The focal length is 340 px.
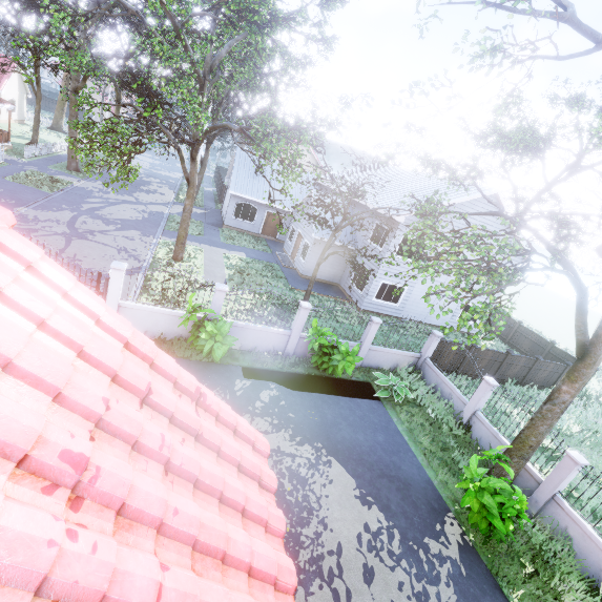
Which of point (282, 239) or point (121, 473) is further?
point (282, 239)

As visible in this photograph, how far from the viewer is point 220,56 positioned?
14.1m

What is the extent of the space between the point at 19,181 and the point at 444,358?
1099 inches

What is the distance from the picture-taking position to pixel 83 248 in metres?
16.4

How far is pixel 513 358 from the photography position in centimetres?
1784

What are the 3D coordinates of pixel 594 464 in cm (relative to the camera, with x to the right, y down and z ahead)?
(1220, 680, 1440)

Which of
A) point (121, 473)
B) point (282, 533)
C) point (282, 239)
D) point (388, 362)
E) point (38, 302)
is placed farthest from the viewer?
point (282, 239)

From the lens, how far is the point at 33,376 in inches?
94.8

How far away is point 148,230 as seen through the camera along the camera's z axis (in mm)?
22018

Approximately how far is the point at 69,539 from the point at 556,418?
12.0 m

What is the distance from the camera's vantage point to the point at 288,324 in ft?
52.7

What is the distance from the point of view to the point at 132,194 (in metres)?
28.6

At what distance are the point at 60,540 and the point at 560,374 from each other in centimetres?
2412

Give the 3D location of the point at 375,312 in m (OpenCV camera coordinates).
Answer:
(4.75, 0.70, 21.56)

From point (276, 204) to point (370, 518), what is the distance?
24248 mm

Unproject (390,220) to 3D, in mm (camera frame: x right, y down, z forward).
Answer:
(5307, -4842, 19937)

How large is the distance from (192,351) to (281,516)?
8728 millimetres

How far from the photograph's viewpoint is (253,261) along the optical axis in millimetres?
22725

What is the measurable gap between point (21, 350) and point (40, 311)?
0.49m

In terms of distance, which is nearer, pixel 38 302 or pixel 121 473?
pixel 121 473

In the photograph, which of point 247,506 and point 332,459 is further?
point 332,459

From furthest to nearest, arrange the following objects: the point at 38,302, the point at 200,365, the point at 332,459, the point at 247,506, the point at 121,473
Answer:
the point at 200,365
the point at 332,459
the point at 247,506
the point at 38,302
the point at 121,473

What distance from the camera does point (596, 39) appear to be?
7393 mm
